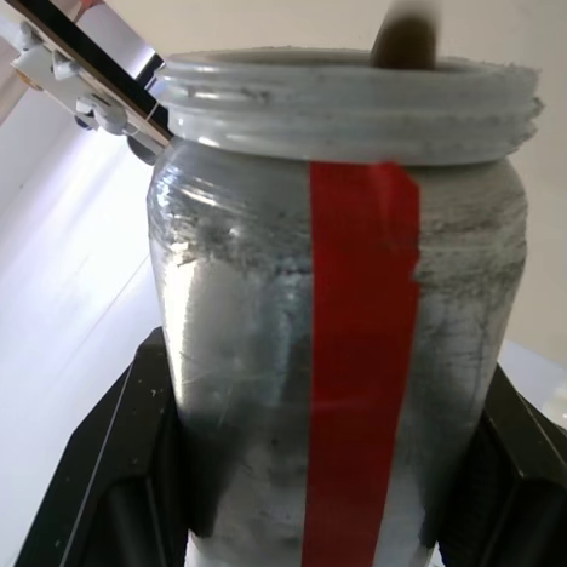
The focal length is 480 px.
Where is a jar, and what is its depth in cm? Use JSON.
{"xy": [256, 115], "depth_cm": 5.4}
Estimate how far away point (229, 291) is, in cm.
5.6
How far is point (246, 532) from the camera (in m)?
0.065
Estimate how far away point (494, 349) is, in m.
0.060
